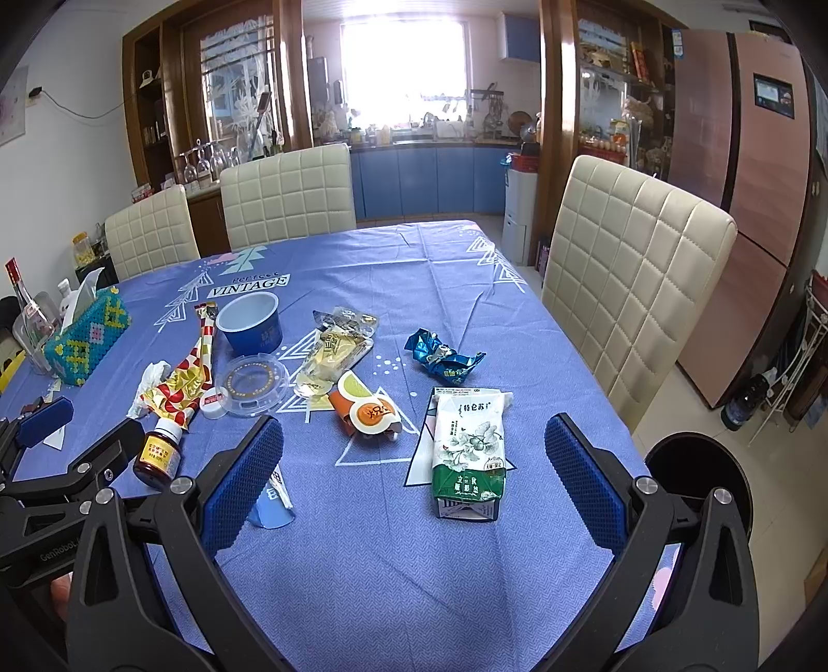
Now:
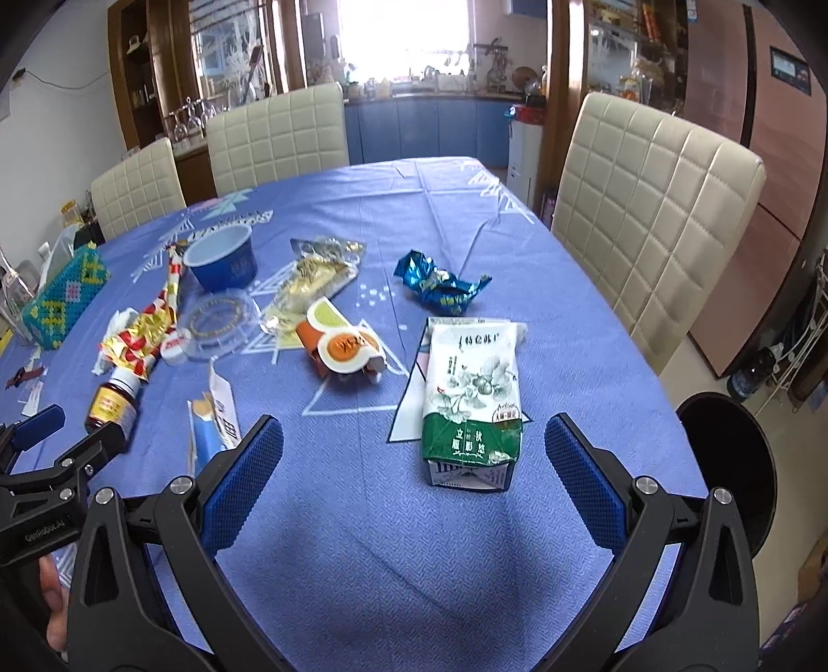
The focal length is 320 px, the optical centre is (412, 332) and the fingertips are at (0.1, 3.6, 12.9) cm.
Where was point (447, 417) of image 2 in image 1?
[450, 467]
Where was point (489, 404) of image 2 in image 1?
[481, 457]
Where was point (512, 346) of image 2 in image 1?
[500, 413]
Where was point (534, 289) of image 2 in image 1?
[522, 358]
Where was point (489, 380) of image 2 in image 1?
[482, 439]
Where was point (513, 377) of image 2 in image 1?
[499, 437]
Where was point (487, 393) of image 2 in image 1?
[480, 449]
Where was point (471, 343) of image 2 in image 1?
[468, 410]
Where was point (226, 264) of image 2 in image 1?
[257, 332]
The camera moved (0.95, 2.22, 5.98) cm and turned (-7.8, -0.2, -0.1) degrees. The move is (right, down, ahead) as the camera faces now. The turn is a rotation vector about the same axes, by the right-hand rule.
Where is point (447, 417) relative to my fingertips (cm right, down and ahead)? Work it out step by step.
Same point in image 1: (450, 467)
Lens distortion: small
Corrected for the turn = (450, 467) rotated by (7.8, 0.2, 0.1) degrees = (449, 418)
Parallax in x = 449 − 447 = 2 px, too small to triangulate
Depth ≈ 15.8 cm
Right of the camera = (x − centre x) × depth ÷ focal length = (447 − 412) × 15.8 ÷ 320 = 1.7 cm
Down from the camera = (y − centre y) × depth ÷ focal length = (417 − 332) × 15.8 ÷ 320 = 4.2 cm
From the fingertips = (right, down, depth) − fingertips = (1.7, 4.2, 15.8) − (0.1, 3.6, 12.9) = (1.6, 0.6, 2.9) cm
Between the fingers? no
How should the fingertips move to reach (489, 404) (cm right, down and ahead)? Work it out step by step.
Same point in image 1: (481, 457)
Lens distortion: too large to triangulate
Depth ≈ 16.5 cm
Right of the camera ≈ 4.1 cm
Down from the camera ≈ 3.9 cm
From the fingertips = (right, down, depth) − fingertips = (4.1, 3.9, 16.5) − (0.1, 3.6, 12.9) = (4.0, 0.3, 3.6) cm
Between the fingers? no
